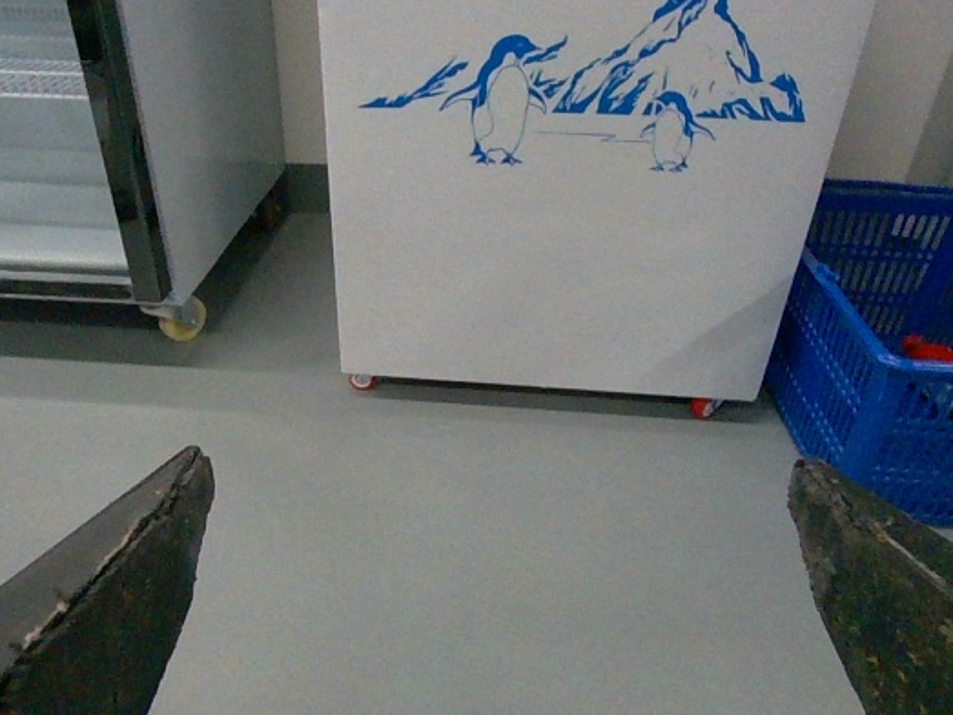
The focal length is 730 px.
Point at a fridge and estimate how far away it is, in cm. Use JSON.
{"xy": [587, 79], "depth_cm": 69.0}
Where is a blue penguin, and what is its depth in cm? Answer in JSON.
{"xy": [502, 95], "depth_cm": 70.5}
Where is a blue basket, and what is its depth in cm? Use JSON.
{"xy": [902, 259], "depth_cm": 96.3}
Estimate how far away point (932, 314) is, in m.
0.98
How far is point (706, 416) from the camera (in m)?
0.90
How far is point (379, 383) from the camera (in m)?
0.93
